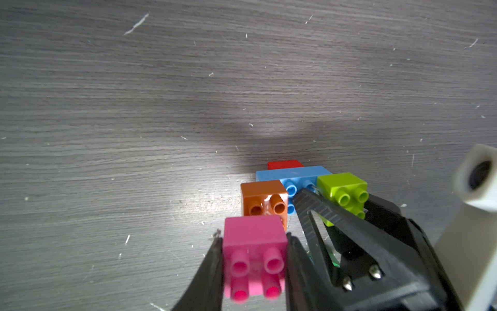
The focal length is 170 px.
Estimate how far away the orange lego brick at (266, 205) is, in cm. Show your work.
Actual span ≈ 3.0 cm
Opposite edges: (241, 207), (287, 205)
Span in the image = √((287 - 241)² + (207 - 205)²) = 46 px
Distance from the camera = focal length × actual span / span in the image = 170 × 3.0 / 46 = 11.1 cm
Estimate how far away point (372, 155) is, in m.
0.199
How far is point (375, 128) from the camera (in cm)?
19.2
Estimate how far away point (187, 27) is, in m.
0.138
